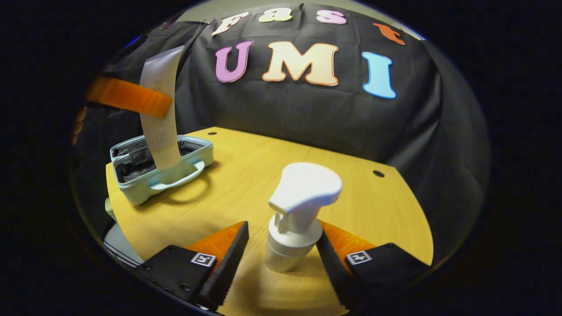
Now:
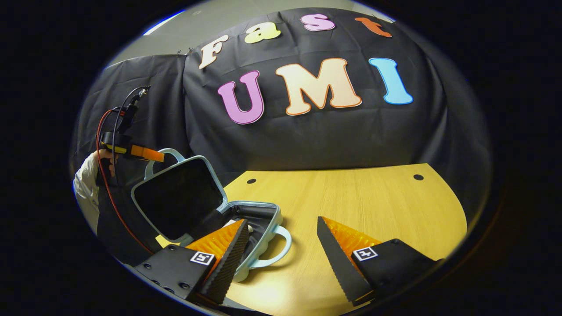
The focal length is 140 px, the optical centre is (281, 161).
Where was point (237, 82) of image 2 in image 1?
[233, 48]
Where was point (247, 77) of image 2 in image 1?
[242, 45]
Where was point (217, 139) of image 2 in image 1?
[200, 94]
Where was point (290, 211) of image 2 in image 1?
[225, 159]
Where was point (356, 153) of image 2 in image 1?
[318, 130]
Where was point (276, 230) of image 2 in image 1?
[196, 163]
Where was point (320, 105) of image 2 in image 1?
[295, 77]
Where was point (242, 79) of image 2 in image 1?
[238, 46]
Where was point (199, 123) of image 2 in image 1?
[190, 79]
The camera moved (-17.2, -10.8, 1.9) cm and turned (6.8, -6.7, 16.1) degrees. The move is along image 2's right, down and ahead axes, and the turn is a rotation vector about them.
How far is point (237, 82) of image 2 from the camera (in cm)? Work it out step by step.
Match in image 1: (233, 48)
Lens distortion: too large to triangulate
Depth by eye ≈ 68.0 cm
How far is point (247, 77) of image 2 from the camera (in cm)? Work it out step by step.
Match in image 1: (242, 45)
Lens distortion: too large to triangulate
Depth by eye ≈ 63.9 cm
